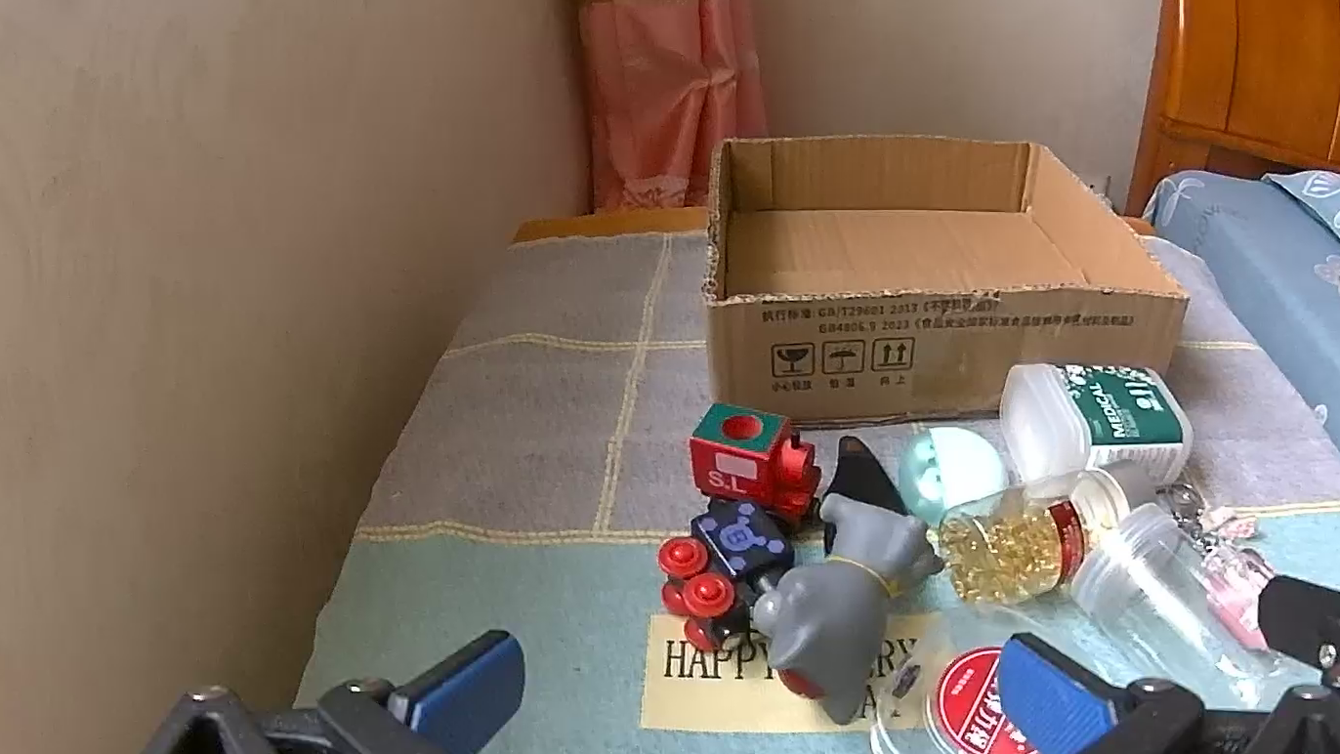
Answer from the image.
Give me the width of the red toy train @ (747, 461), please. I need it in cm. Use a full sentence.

The real width of the red toy train @ (747, 461) is roughly 3.9 cm.

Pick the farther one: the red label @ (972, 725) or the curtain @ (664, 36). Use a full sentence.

When the red label @ (972, 725) and the curtain @ (664, 36) are compared by camera distance, the farther is the curtain.

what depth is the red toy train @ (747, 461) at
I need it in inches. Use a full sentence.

From where the picture was taken, the red toy train @ (747, 461) is about 11.6 in away.

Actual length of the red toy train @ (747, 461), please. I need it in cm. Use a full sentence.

The overall length of the red toy train @ (747, 461) works out to 5.7 cm.

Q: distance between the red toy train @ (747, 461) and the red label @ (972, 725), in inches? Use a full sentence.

The distance separating the red toy train @ (747, 461) and the red label @ (972, 725) is roughly 5.4 in.

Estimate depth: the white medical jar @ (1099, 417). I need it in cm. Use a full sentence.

The white medical jar @ (1099, 417) appears at a camera distance of 31.3 cm.

